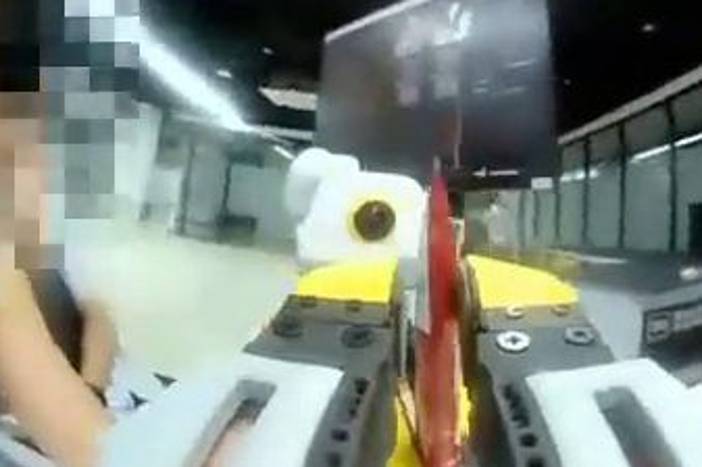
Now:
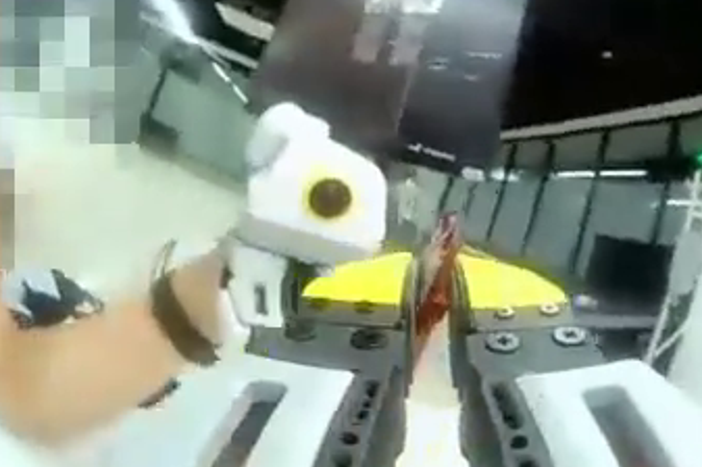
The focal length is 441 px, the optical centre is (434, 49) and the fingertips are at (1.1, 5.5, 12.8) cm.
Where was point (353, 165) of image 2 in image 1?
[389, 185]
